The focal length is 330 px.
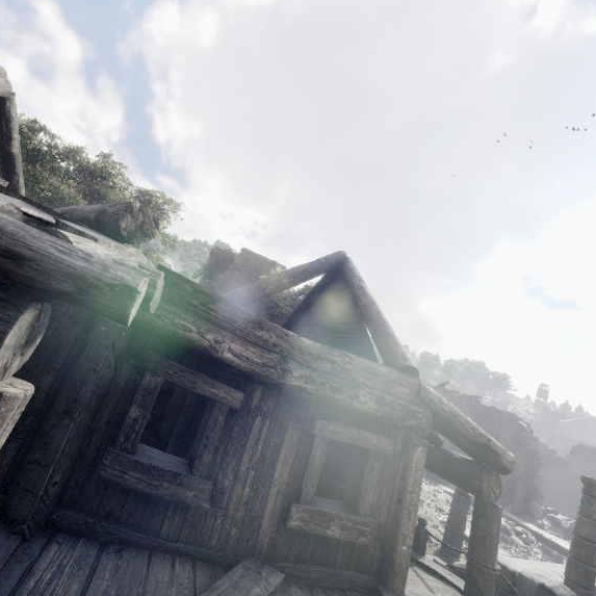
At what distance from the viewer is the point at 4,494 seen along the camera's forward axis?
10.9ft

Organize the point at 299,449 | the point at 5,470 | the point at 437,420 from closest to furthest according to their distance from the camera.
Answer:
1. the point at 5,470
2. the point at 299,449
3. the point at 437,420

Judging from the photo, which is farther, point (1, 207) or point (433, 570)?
point (433, 570)

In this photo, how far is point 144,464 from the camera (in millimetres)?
3815

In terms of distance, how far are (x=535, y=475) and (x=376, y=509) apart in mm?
27086

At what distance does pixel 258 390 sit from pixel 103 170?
1795 centimetres

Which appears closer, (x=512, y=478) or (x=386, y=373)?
(x=386, y=373)

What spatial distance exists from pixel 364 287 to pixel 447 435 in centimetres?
354

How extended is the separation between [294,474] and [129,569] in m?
2.07

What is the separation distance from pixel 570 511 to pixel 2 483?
41.0 m

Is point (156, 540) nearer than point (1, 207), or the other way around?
point (1, 207)

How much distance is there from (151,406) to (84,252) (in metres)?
2.64

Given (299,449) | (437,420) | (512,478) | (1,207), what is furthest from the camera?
(512,478)

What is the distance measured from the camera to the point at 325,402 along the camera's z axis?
4715 millimetres

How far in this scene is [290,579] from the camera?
420cm

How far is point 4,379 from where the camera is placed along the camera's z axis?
2000mm

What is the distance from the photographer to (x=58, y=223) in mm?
2595

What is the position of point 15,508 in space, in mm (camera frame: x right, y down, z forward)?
(-2830, 2109, 3240)

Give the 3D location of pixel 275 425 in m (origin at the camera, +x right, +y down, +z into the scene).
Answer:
(-0.31, 1.75, 4.48)

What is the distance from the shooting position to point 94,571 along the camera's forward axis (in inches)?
123

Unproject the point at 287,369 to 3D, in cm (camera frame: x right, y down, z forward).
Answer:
(-14, 99, 453)

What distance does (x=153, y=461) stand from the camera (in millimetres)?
3946

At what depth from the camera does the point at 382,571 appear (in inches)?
185
